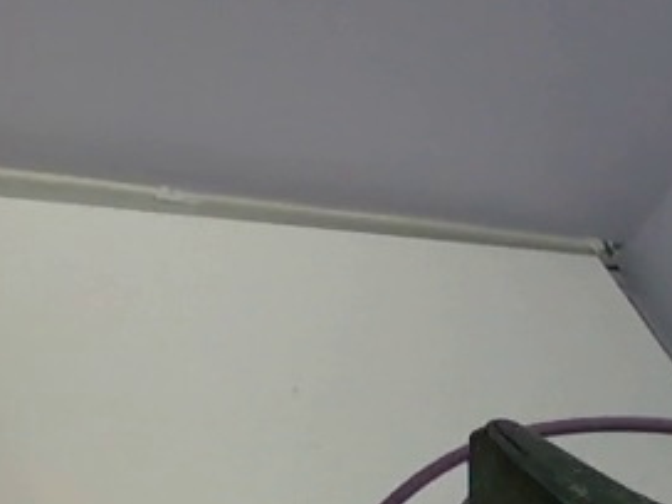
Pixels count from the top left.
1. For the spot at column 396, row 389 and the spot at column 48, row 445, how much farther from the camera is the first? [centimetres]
18.1 centimeters.
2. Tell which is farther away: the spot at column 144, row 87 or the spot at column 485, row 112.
The spot at column 485, row 112.
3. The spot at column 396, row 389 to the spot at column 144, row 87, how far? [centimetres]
31.1 centimeters.
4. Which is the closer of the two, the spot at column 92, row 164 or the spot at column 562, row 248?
The spot at column 92, row 164.
